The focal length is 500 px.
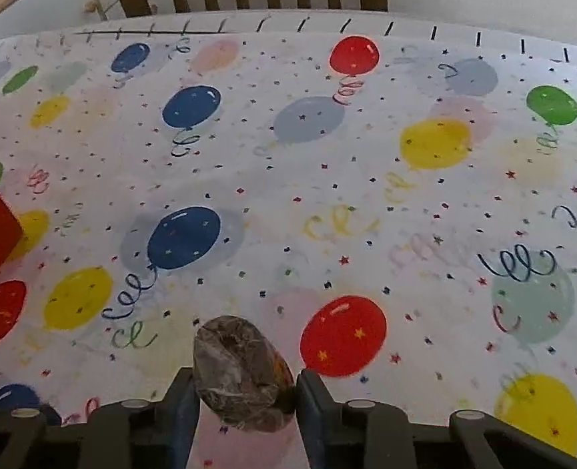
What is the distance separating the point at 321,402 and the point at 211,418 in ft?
0.356

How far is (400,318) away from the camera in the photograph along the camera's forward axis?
0.217m

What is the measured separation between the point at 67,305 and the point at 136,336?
0.049 m

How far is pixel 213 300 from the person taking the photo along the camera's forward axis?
0.780 ft

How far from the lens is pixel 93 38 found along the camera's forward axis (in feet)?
1.533

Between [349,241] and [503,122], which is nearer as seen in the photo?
[349,241]

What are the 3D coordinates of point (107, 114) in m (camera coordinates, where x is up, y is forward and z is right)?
(0.096, 0.367, -0.141)

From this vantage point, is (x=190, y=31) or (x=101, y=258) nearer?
(x=101, y=258)

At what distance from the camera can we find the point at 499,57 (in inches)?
13.45

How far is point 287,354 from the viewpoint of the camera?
0.213 metres

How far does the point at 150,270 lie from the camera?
0.256m

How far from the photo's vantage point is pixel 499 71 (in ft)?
1.082

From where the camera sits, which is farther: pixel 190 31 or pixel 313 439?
pixel 190 31

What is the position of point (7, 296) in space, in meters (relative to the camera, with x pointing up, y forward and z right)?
(-0.035, 0.257, -0.163)

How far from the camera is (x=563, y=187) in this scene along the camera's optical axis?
25.3 cm

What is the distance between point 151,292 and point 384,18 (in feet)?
1.006

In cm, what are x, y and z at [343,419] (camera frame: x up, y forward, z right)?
(-3.7, 9.6, 1.2)

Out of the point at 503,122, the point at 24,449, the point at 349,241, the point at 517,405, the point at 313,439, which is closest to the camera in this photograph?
the point at 24,449

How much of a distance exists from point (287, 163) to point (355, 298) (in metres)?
0.102

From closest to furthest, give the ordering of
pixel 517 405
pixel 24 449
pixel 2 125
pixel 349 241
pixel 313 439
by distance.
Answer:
pixel 24 449 → pixel 313 439 → pixel 517 405 → pixel 349 241 → pixel 2 125

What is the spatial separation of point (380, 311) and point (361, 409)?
129 millimetres

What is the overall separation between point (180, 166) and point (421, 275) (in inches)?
6.44

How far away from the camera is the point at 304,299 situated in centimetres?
23.1
